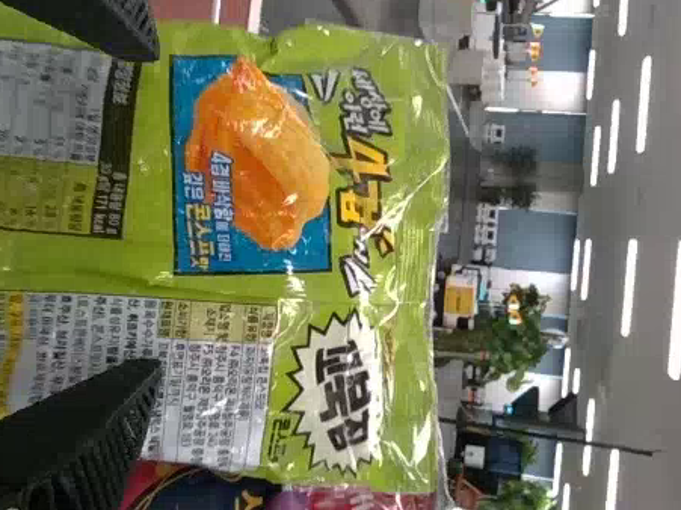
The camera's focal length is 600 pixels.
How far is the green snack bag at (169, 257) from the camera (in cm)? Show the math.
Actual size: about 13.3 cm
Opposite edges: (156, 457), (185, 23)
Size in the image = sqrt((185 - 156)^2 + (457 - 23)^2) = 435 px
Depth = focal length * actual size / size in the image = 600 * 13.3 / 435 = 18.3 cm
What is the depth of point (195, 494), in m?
0.200
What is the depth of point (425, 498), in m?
0.215
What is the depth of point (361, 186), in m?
0.197
